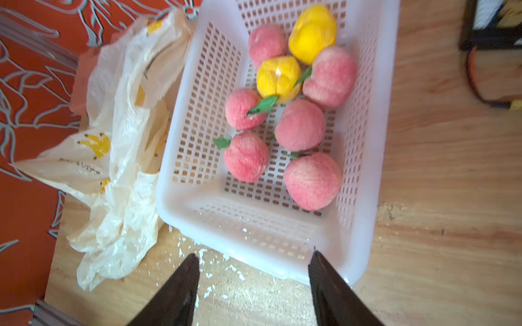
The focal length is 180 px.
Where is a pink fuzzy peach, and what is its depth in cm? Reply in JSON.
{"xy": [312, 177], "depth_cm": 20.8}
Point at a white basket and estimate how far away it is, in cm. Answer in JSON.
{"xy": [247, 220], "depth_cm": 25.4}
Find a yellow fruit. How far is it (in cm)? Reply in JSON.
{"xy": [314, 31], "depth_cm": 24.5}
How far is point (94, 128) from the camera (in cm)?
43.1
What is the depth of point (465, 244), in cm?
20.0
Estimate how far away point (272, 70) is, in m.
0.27
